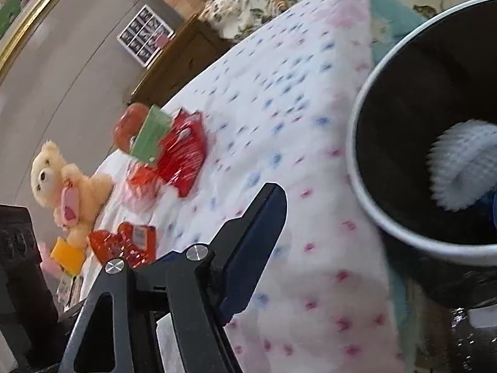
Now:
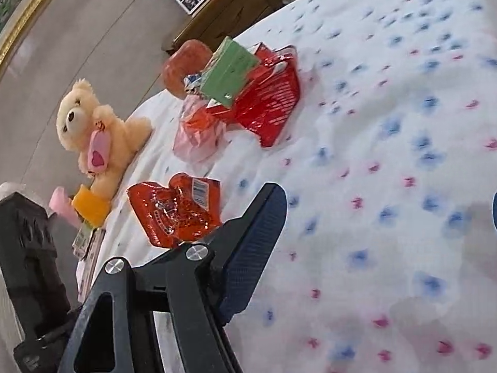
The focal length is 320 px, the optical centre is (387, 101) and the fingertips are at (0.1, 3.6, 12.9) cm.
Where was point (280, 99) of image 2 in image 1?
[190, 158]
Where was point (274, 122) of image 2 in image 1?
[187, 177]
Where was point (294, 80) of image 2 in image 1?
[199, 141]
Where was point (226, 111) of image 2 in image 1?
[158, 168]
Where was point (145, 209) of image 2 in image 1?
[100, 252]
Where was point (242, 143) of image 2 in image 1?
[170, 195]
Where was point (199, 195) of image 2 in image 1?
[139, 239]
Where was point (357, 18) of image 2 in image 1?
[250, 80]
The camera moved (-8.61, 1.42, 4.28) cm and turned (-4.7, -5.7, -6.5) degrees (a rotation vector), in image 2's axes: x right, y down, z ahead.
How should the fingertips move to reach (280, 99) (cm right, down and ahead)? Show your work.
Same point in image 1: (190, 158)
Lens distortion: too large to triangulate
Depth ≈ 25.5 cm
Right of the camera ≈ -8.9 cm
Down from the camera ≈ -0.2 cm
From the fingertips = (right, down, depth) − fingertips = (-8.9, -0.2, 25.5) − (0.1, 3.6, 12.9) = (-9.0, -3.8, 12.6) cm
Is that point where the fingertips would close? no
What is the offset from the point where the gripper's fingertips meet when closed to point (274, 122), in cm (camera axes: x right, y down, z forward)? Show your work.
Same point in image 1: (187, 177)
Lens distortion: too large to triangulate
Depth ≈ 24.8 cm
Right of the camera ≈ -9.1 cm
Down from the camera ≈ 1.6 cm
From the fingertips = (right, down, depth) − fingertips = (-9.1, 1.6, 24.8) − (0.1, 3.6, 12.9) = (-9.2, -2.0, 11.9) cm
Is that point where the fingertips would close? no
